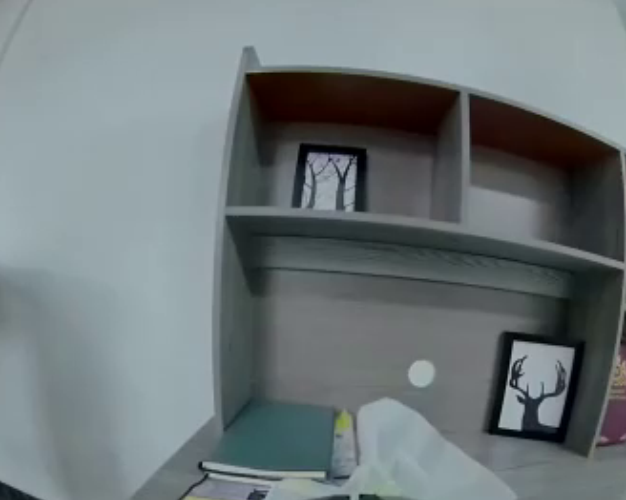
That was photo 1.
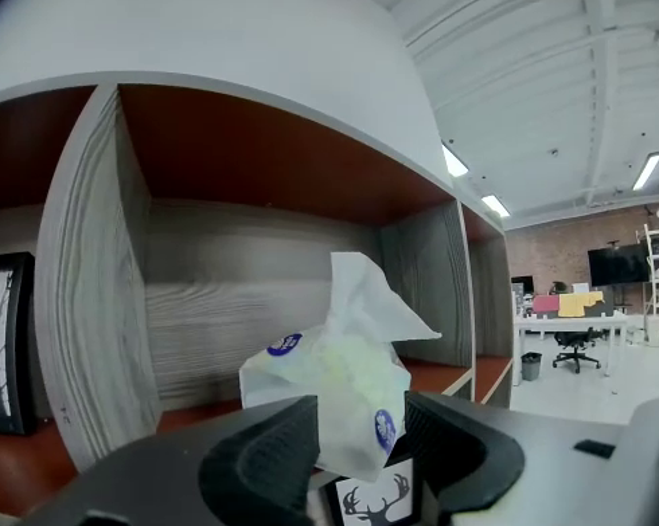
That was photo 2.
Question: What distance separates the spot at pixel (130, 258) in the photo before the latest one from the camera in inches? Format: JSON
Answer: {"answer_in": 20.7}

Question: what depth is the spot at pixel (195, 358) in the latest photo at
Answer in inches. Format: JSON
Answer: {"answer_in": 6.4}

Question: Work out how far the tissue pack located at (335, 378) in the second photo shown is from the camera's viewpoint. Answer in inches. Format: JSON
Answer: {"answer_in": 3.8}

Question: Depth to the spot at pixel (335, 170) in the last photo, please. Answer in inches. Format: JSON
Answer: {"answer_in": 6.7}

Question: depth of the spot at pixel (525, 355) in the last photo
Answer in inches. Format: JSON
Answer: {"answer_in": 59.9}

